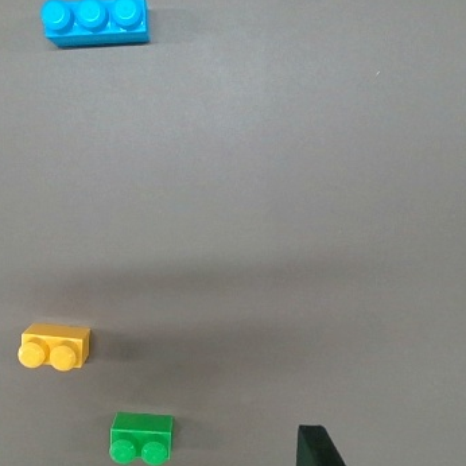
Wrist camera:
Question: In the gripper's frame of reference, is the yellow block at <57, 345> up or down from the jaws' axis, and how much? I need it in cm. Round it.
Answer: down 7

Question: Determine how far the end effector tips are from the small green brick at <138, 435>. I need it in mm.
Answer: 394

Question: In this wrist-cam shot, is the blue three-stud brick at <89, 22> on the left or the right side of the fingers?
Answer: left

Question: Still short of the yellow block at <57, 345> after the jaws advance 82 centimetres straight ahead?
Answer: no

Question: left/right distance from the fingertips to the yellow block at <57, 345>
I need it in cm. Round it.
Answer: left 11

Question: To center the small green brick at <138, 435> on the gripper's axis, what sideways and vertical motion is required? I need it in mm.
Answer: left 32, down 169

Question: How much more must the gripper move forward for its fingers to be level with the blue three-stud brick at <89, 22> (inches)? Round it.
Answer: 12

